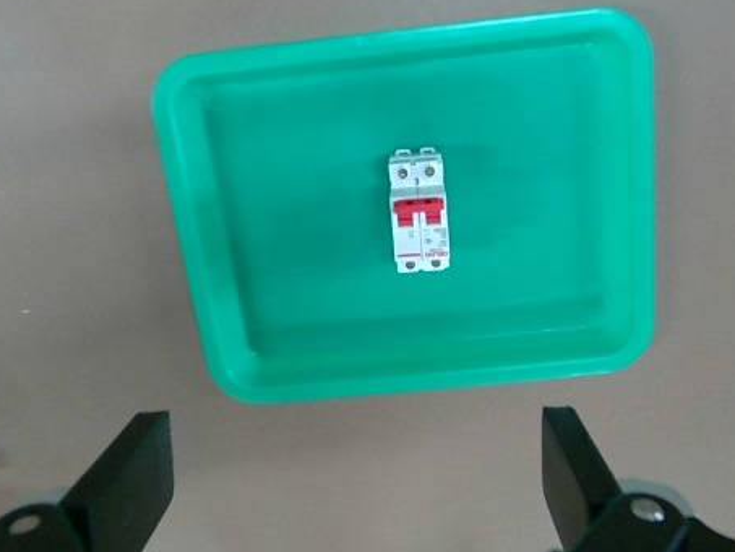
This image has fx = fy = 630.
* **tip-to-breaker at (417, 172) offset:** Right: 3 centimetres, up: 4 centimetres and forward: 26 centimetres
* **Gripper-view vertical move to the green tray at (281, 135):** Up
* **the green tray at (281, 135) L/R of the gripper:** Left
* **forward gap from fingertips along the gripper's pointing direction to the green tray at (281, 135):** 30 centimetres
